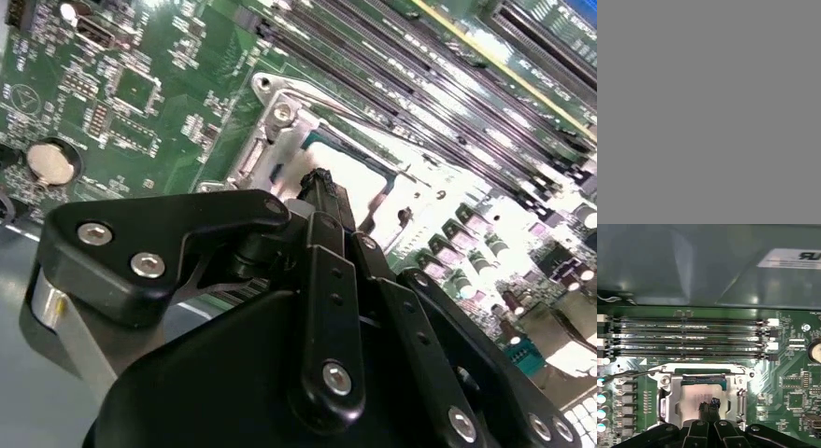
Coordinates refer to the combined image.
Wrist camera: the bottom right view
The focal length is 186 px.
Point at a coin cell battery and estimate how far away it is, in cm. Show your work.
Position in the image: (819, 351)
Endpoints: (820, 341), (820, 362)
Apparent size = 362 - 341 = 21 px
Actual size ≈ 2.0 cm
Depth = focal length · actual size / apparent size = 186 · 2.0 / 21 = 17.7 cm
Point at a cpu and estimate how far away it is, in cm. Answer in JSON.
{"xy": [690, 392], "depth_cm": 16.9}
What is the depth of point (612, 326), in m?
0.164
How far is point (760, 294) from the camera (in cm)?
12.7
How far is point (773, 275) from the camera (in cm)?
8.6
